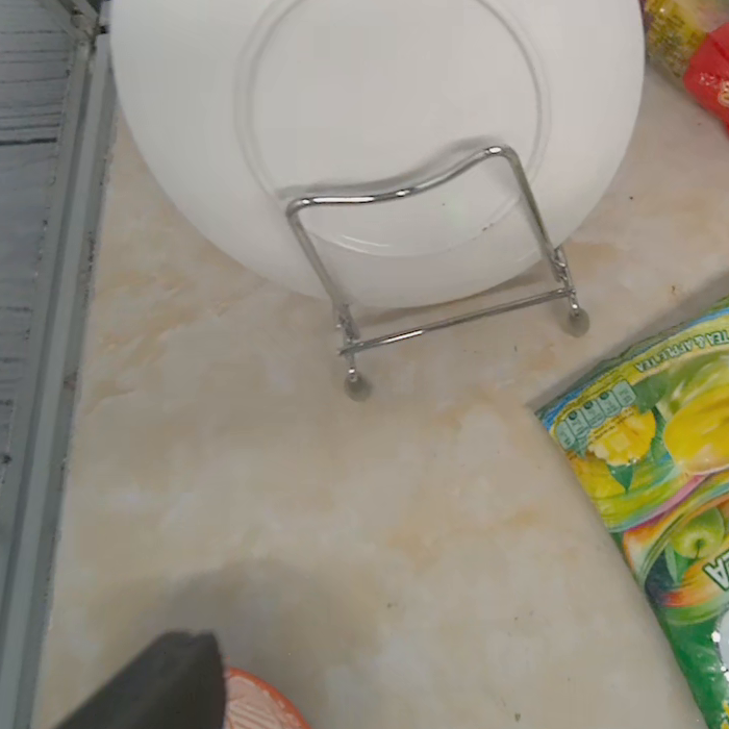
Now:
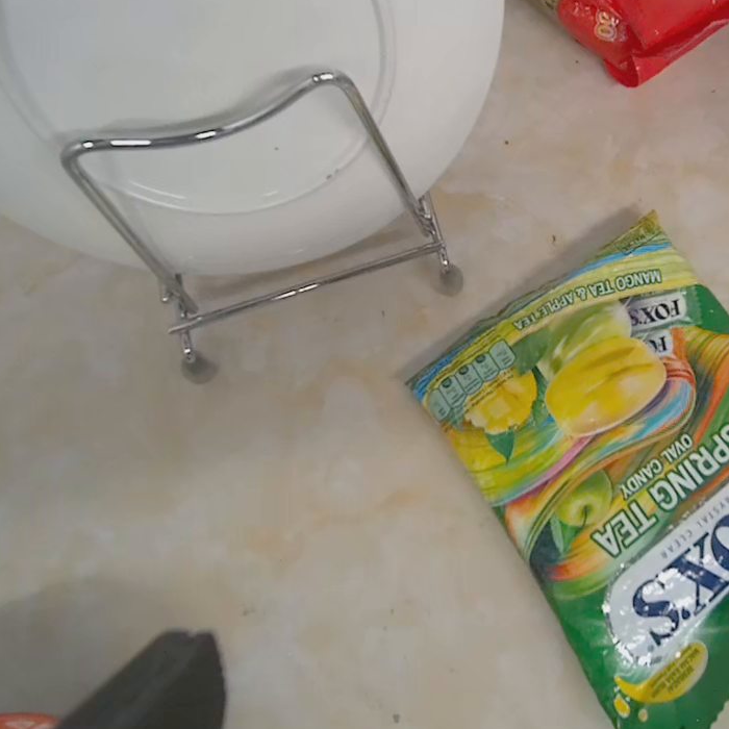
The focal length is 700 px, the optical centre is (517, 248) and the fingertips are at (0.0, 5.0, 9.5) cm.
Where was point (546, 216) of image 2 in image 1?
[666, 267]
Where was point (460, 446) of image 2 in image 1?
[583, 474]
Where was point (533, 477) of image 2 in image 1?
[650, 509]
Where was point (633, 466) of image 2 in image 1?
out of view
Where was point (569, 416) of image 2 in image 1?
[685, 454]
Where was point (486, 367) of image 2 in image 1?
[609, 403]
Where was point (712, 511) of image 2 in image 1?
out of view
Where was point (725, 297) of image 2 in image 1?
out of view
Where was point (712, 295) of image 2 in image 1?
out of view
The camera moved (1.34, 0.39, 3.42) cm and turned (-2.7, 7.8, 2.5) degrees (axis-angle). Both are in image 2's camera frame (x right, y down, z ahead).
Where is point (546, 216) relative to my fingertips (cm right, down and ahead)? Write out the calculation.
In image 1: (666, 267)
Lens distortion: small
With the camera's turn undone = (666, 267) rotated by (2.7, -7.8, -2.5) degrees = (569, 230)
Disparity in x = 569 - 546 = 23 px
Pixels from centre = 569 - 517 = 52 px
Depth = (focal length × move right - pixels from centre × move ahead) / disparity = (700 × 1.34 - 52 × 3.42) / 23 = (938 - 177.84) / 23 = 760.16 / 23 = 33.1 cm
Right of the camera = (x - centre x) × depth / focal length = (546 - 517) × 33.1 / 700 = 1.4 cm
Down from the camera = (y - centre y) × depth / focal length = (216 - 248) × 33.1 / 700 = -1.5 cm
Offset = (right, down, depth) - fingertips = (1.4, -1.5, 33.1) - (0.0, 5.0, 9.5) = (1.4, -6.5, 23.6) cm
Between the fingers? no
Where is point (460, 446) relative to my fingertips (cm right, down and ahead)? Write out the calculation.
In image 1: (583, 474)
Lens distortion: small
With the camera's turn undone = (583, 474) rotated by (2.7, -7.8, -2.5) degrees = (496, 436)
Disparity in x = 496 - 460 = 36 px
Pixels from centre = 496 - 517 = -21 px
Depth = (focal length × move right - pixels from centre × move ahead) / disparity = (700 × 1.34 - (-21) × 3.42) / 36 = (938 - (-71.82)) / 36 = 1009.82 / 36 = 28.1 cm
Right of the camera ≈ -2.3 cm
Down from the camera ≈ 7.4 cm
Offset = (right, down, depth) - fingertips = (-2.3, 7.4, 28.1) - (0.0, 5.0, 9.5) = (-2.3, 2.4, 18.6) cm
Between the fingers? no
